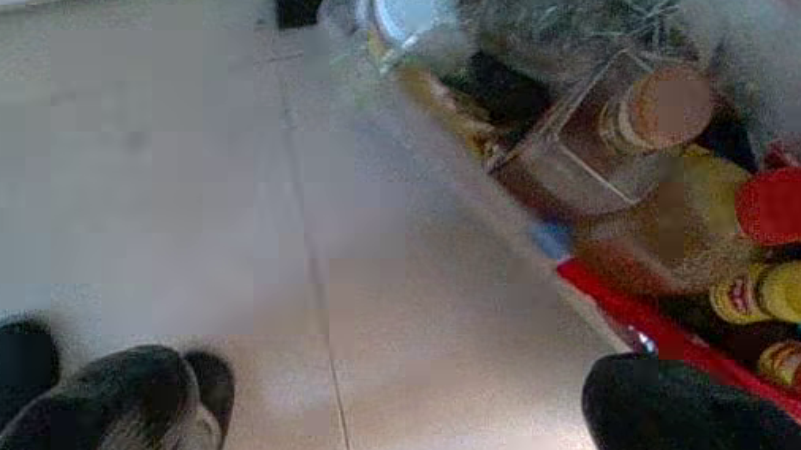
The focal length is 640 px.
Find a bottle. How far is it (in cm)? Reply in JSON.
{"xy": [792, 292], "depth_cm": 29.7}
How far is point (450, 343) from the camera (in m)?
0.635
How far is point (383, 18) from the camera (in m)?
0.407
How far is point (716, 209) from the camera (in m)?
0.310
